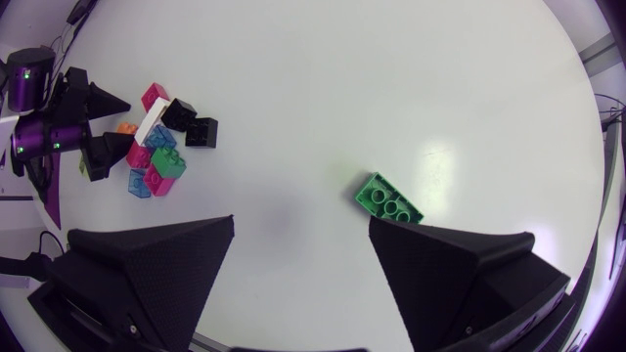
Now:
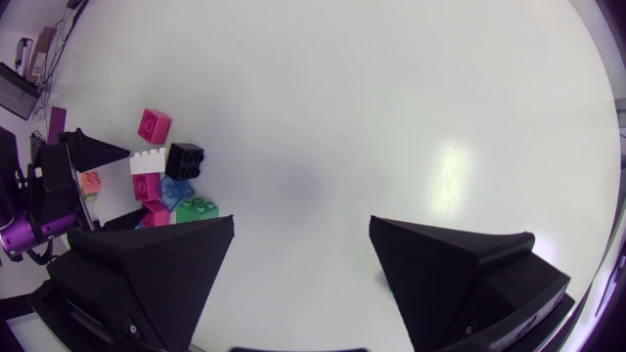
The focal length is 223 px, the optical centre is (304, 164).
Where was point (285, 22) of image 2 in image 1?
[255, 10]
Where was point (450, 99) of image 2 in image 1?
[383, 42]
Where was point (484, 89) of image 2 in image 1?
[414, 34]
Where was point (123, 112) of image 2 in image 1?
[125, 92]
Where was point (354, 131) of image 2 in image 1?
[306, 71]
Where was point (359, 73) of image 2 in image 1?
[308, 34]
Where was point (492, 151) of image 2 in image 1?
[431, 76]
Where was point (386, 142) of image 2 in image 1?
[333, 75]
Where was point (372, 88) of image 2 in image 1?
[318, 42]
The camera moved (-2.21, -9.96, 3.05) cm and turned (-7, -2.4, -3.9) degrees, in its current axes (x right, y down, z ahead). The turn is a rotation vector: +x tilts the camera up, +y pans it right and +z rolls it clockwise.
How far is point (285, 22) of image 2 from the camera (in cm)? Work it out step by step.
Same point in image 1: (255, 10)
Lens distortion: too large to triangulate
Estimated depth ≈ 18.6 cm
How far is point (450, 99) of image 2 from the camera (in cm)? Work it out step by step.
Same point in image 1: (383, 42)
Lens distortion: too large to triangulate
Estimated depth ≈ 16.3 cm
